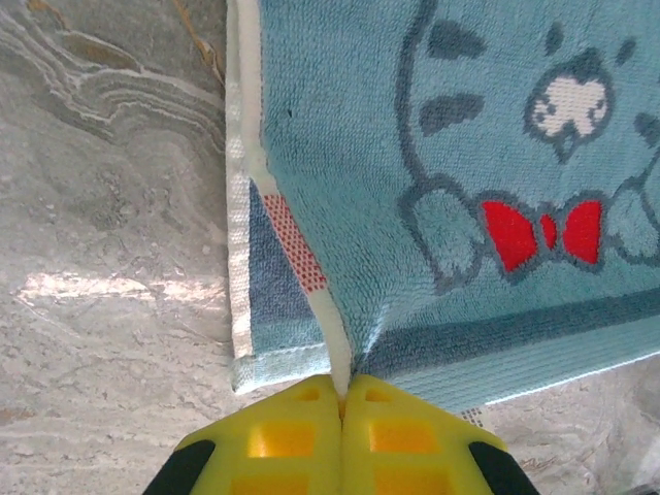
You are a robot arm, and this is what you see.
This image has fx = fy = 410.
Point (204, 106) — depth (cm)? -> 11
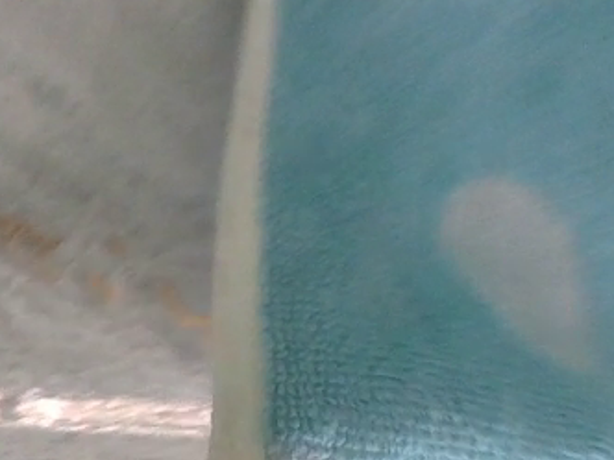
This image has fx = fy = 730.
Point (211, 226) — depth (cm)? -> 15
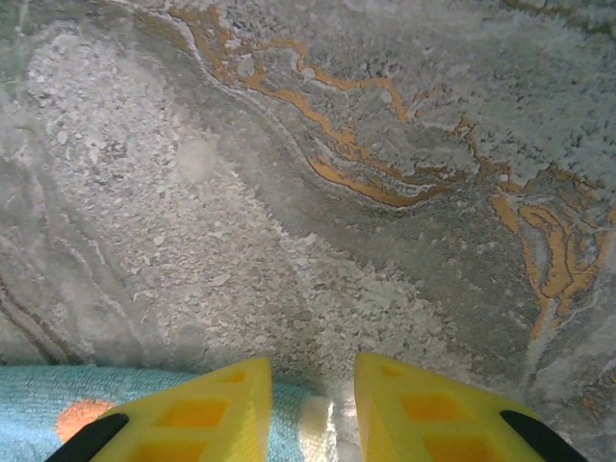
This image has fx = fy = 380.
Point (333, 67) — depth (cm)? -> 9
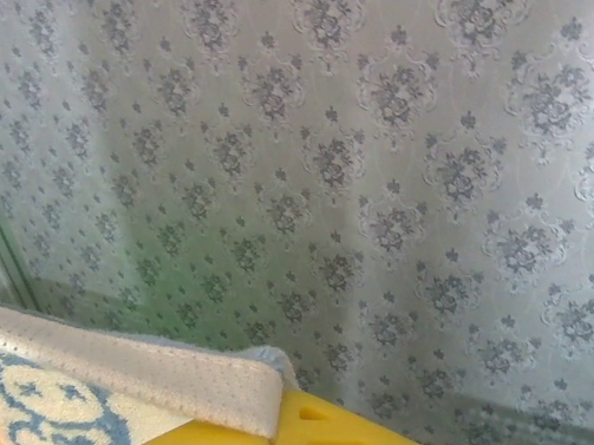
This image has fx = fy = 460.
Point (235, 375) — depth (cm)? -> 8
